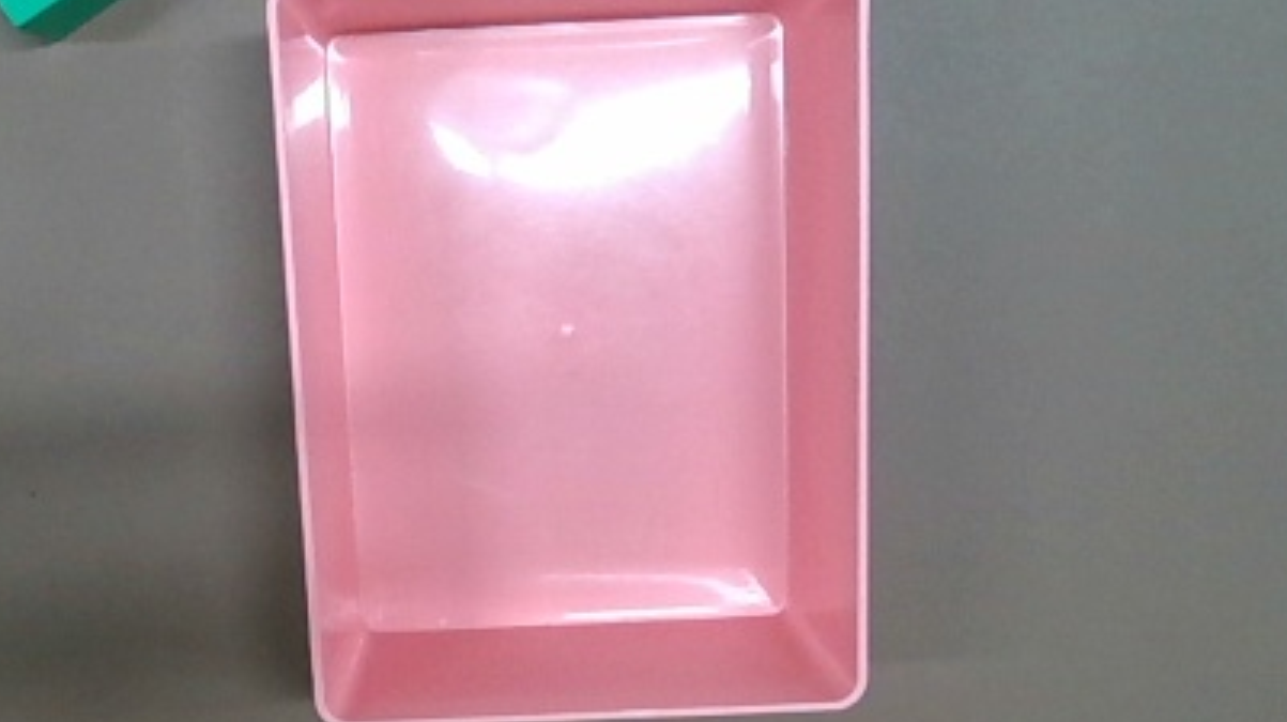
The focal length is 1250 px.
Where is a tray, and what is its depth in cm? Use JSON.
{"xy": [300, 377], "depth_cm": 53.2}
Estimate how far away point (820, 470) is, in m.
0.585
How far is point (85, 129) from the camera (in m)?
0.606
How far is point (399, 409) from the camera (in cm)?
62.8
